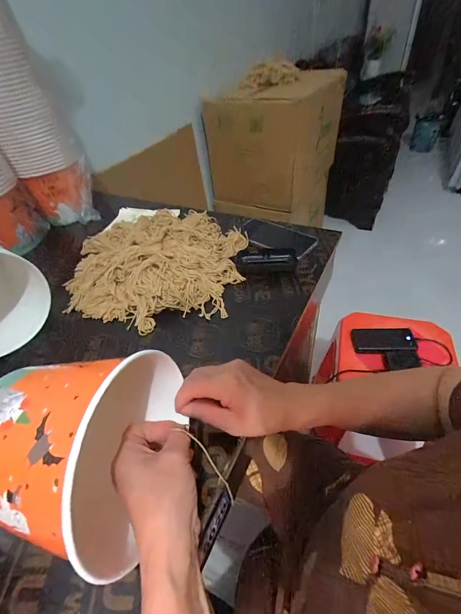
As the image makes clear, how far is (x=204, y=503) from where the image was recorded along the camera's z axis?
27.9 centimetres

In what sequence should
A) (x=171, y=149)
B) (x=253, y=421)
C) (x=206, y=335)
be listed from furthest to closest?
(x=171, y=149), (x=206, y=335), (x=253, y=421)

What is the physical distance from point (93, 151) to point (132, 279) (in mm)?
568

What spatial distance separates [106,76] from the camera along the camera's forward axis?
0.574 meters

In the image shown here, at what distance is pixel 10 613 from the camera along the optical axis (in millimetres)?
239

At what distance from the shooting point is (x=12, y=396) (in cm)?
22.1

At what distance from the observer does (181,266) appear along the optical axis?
0.486m

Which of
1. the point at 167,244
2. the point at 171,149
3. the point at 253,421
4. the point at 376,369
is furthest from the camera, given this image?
the point at 376,369

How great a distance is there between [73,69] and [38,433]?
2.462 feet

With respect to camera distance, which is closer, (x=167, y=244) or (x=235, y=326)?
(x=235, y=326)

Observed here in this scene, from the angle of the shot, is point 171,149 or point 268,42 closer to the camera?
point 268,42

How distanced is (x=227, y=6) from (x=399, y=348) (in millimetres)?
782

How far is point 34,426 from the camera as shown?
0.196 m

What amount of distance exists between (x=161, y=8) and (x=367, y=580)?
21.39 inches

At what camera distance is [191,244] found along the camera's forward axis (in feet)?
1.744

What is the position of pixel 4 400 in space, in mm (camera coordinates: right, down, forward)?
(-177, 74, 221)

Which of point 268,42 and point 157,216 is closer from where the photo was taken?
point 268,42

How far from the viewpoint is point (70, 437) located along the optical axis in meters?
0.180

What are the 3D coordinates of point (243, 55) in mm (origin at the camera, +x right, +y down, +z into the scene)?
(12, -232, 259)

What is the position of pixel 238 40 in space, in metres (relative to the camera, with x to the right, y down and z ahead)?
(0.007, -0.227, 0.240)

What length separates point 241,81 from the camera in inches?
11.87

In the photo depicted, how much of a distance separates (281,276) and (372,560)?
38.3cm

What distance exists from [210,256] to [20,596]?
469 mm
